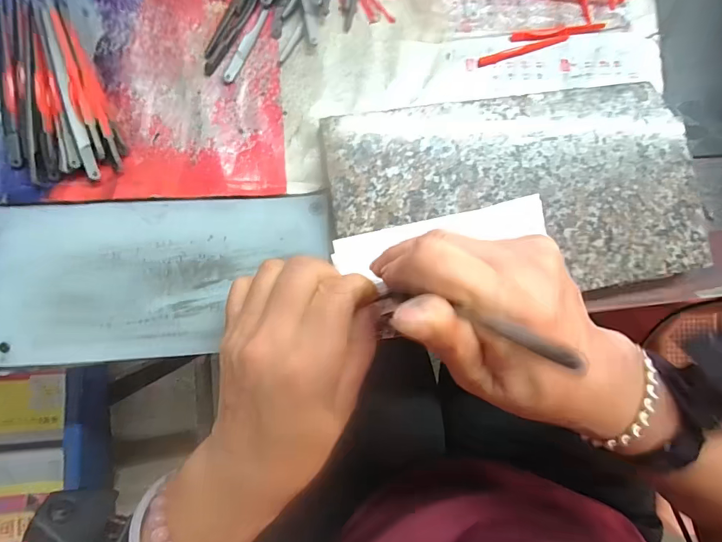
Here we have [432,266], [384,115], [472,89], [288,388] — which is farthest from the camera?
[472,89]

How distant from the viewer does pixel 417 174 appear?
0.832ft

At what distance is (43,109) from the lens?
0.26m

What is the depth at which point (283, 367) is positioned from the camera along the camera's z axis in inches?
7.08

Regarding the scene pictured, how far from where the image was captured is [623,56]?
0.954ft

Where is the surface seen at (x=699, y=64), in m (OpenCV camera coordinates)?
(0.261, -0.159, 0.299)

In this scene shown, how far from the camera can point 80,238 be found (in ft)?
0.84

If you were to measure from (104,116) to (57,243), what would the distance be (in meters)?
0.08

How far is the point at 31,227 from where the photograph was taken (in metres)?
0.26

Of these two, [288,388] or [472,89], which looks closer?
[288,388]

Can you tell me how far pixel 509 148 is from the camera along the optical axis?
0.847 feet

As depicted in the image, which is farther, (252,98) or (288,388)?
(252,98)

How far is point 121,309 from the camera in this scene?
256mm

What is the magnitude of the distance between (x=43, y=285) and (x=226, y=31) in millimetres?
190

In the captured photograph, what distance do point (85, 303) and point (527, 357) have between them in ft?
0.81

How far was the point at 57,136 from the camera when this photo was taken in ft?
0.84

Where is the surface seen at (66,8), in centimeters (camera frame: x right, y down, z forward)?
(-18.0, -16.1, 26.8)

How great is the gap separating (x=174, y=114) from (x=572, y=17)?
285 millimetres

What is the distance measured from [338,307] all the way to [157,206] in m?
0.14

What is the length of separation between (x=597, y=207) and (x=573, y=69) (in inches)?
4.31

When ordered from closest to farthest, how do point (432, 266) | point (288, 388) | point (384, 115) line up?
point (432, 266) → point (288, 388) → point (384, 115)

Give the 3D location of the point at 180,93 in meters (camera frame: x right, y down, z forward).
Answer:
(-0.113, -0.112, 0.271)

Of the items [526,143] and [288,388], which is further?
[526,143]
